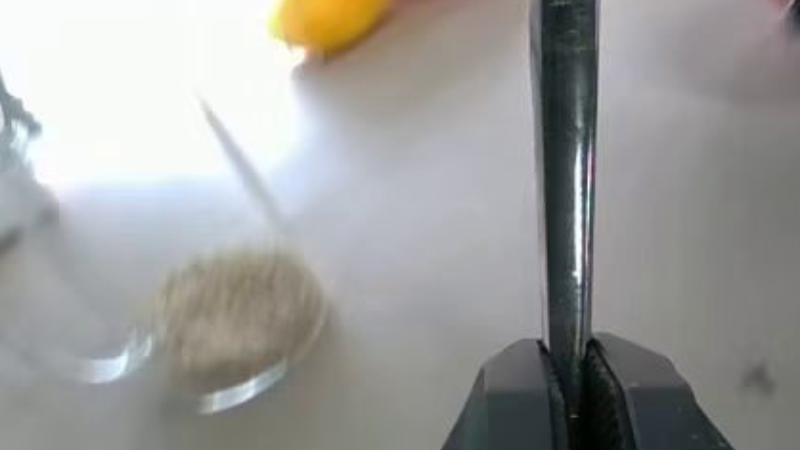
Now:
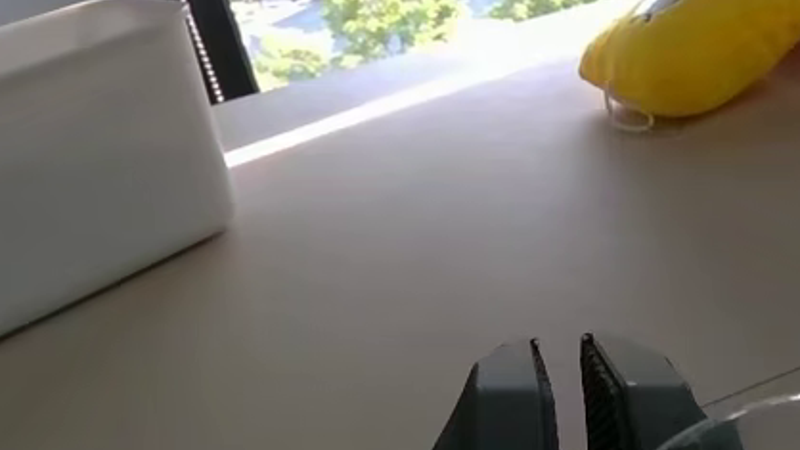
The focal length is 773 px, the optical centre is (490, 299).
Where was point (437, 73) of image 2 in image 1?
[180, 78]
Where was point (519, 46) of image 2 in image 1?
[239, 41]
